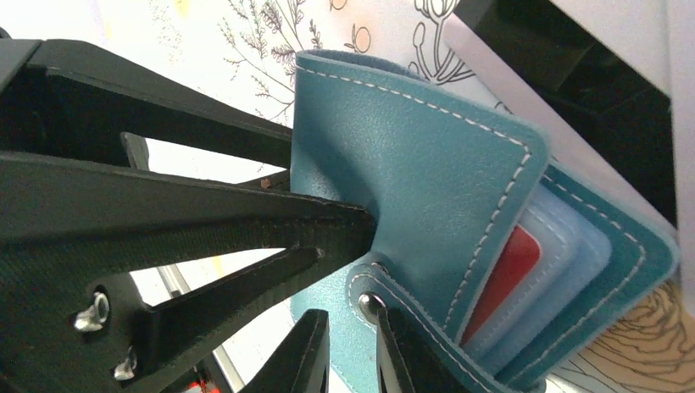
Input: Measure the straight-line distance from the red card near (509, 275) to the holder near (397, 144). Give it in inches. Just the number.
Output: 1.4
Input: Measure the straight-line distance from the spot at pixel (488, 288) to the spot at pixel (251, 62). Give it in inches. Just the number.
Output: 5.5
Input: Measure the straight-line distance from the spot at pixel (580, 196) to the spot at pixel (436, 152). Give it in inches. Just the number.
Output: 1.0
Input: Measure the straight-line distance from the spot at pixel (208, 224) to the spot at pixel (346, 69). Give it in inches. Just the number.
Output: 1.7
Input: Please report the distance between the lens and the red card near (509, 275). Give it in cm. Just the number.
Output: 6.9
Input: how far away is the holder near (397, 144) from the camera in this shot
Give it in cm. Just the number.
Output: 7.8
